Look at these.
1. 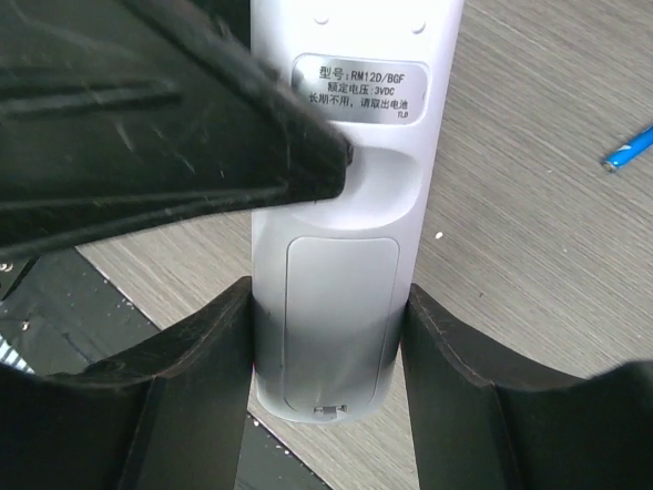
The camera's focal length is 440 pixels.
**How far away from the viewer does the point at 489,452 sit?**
6.4 cm

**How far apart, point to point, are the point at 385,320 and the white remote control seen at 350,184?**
4.2 cm

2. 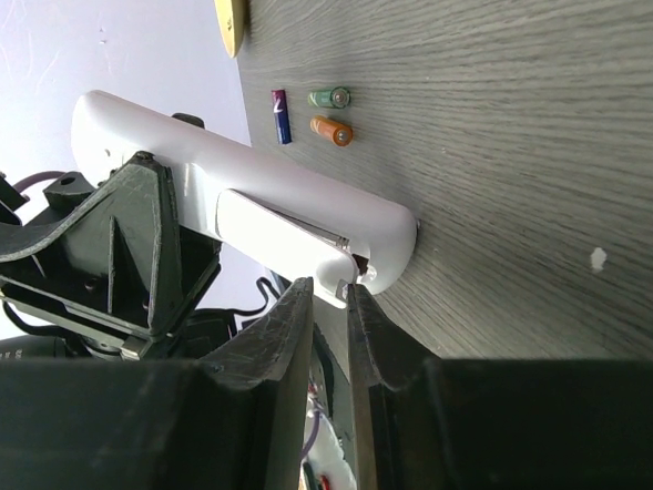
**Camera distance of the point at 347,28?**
19.0 cm

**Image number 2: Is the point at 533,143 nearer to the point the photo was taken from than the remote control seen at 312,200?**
Yes

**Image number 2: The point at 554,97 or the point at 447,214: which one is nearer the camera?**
The point at 554,97

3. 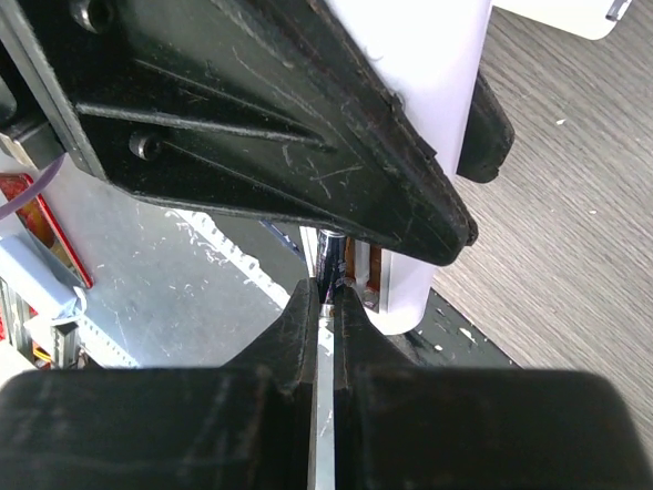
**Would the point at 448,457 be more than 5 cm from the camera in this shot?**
No

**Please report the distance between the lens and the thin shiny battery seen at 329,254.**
12.6 cm

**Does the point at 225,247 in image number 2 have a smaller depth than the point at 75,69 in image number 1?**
No

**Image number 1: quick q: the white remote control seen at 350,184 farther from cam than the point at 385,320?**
No

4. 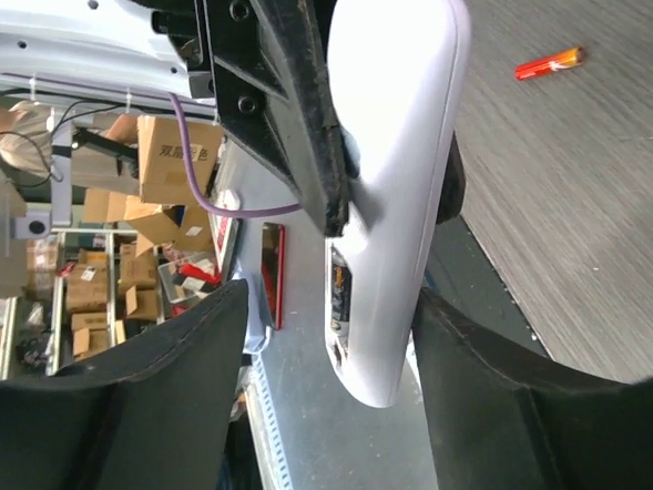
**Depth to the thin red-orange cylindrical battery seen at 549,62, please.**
25.7 cm

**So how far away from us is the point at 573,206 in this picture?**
25.5 cm

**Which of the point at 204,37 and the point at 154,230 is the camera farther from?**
The point at 154,230

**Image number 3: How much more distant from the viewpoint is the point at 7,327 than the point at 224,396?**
70.6 cm

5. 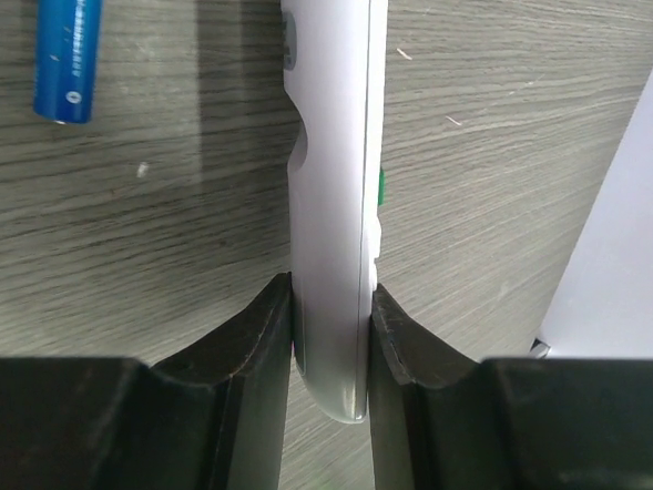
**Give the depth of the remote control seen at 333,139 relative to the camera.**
9.8 cm

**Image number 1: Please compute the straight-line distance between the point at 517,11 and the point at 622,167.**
12.5 cm

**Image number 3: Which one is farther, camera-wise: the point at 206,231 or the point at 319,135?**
The point at 206,231

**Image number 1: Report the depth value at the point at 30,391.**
4.4 cm

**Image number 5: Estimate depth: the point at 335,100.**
9.5 cm

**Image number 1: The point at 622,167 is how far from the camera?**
27.2 cm

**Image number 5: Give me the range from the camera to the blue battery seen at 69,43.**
8.1 cm

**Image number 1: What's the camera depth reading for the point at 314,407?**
12.7 cm

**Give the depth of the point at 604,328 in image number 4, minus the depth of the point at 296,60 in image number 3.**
17.5 cm

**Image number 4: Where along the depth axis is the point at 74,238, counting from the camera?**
392.9 cm

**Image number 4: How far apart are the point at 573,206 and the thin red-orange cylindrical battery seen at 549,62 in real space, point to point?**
8.9 cm

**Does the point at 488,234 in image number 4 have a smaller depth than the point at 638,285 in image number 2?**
No

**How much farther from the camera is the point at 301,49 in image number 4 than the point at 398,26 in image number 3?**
3.6 cm

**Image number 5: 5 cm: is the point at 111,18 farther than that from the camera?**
Yes

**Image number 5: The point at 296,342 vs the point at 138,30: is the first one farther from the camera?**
Yes

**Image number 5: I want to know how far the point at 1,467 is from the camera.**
3.1 cm

